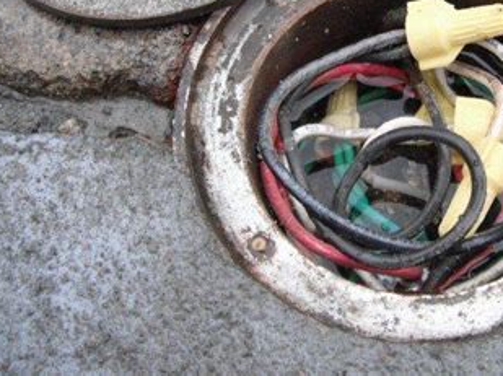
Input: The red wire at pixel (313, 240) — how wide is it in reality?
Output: 0.004 m
